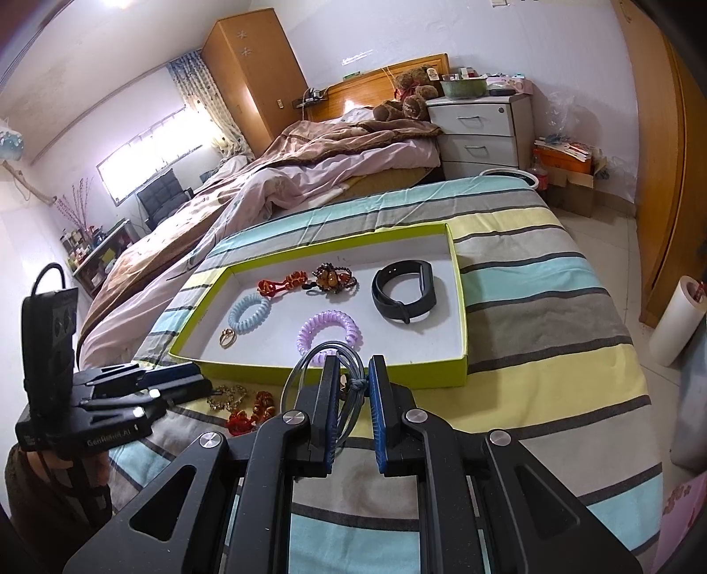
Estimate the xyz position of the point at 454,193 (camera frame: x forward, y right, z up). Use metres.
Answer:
(0.345, 0.146, 0.145)

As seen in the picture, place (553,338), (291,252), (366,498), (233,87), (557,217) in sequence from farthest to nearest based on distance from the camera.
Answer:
1. (233,87)
2. (557,217)
3. (291,252)
4. (553,338)
5. (366,498)

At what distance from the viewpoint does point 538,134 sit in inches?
37.17

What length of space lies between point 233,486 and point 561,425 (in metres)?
0.17

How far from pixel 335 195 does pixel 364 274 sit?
0.71m

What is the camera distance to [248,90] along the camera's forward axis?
172.0 centimetres

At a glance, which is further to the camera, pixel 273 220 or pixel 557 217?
pixel 557 217

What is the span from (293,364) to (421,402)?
4.35 inches

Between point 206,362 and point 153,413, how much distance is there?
80mm

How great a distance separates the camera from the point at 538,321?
0.17m

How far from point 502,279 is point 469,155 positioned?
3.540 ft

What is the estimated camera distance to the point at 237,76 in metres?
1.65

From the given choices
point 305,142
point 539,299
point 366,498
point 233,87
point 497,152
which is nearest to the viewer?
point 366,498

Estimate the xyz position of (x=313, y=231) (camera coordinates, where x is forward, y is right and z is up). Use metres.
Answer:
(0.397, -0.057, 0.097)

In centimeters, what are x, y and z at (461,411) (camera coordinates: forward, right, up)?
(14.7, 6.8, -7.1)

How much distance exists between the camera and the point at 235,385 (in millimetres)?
222

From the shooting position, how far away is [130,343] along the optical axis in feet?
1.88

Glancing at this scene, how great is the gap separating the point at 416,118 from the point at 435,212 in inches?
40.47

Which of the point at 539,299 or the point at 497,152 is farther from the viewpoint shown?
the point at 497,152

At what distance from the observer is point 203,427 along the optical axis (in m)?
0.20

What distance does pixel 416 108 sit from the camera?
980 millimetres

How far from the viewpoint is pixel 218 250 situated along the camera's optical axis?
495 mm
